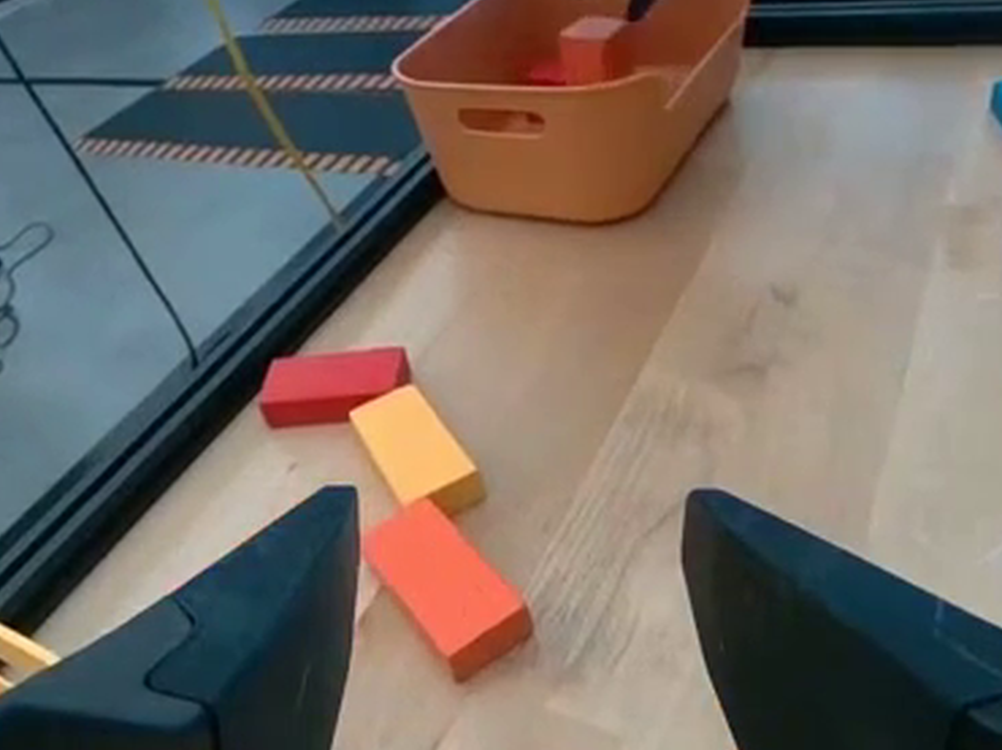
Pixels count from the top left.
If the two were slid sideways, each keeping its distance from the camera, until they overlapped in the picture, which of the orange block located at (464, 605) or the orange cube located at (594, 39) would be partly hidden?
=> the orange cube
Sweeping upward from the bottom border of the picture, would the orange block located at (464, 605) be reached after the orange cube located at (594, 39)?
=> no
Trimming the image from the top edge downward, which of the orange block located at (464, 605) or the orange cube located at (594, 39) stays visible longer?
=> the orange block
